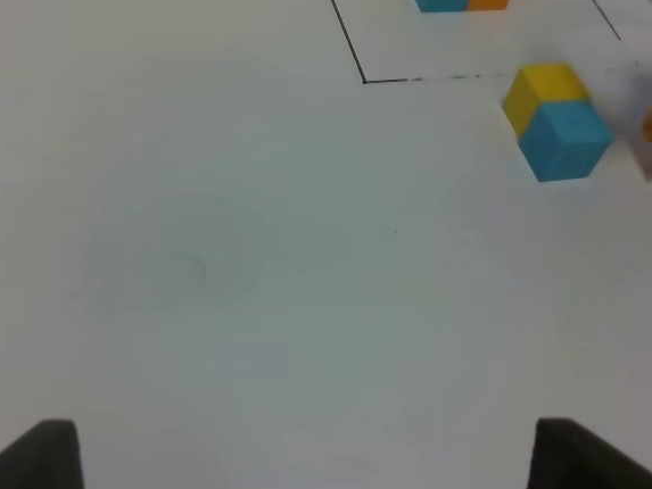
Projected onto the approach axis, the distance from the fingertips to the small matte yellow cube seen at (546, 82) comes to 40.1cm.
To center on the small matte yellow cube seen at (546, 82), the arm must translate right.
